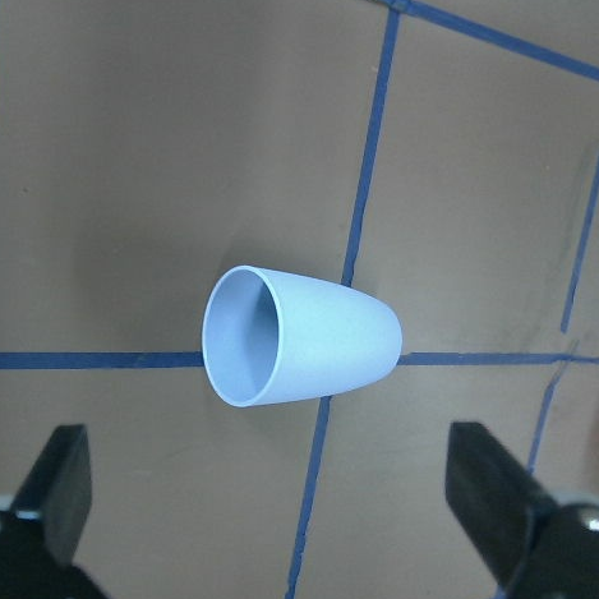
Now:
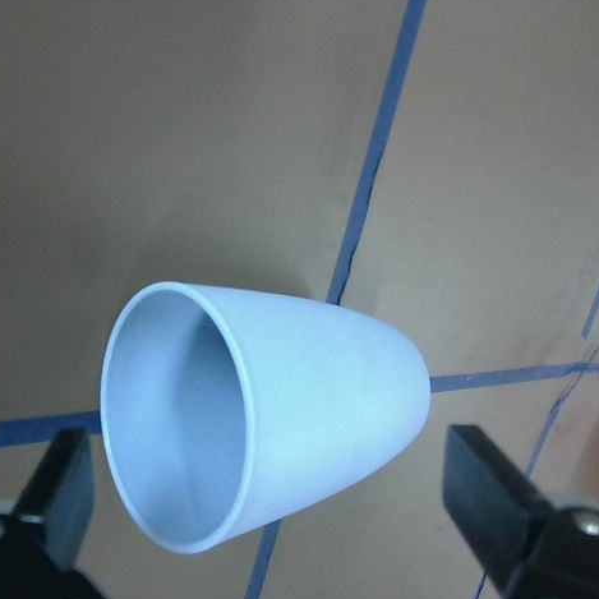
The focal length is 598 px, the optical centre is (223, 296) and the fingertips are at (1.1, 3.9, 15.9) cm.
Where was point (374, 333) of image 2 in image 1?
[368, 304]
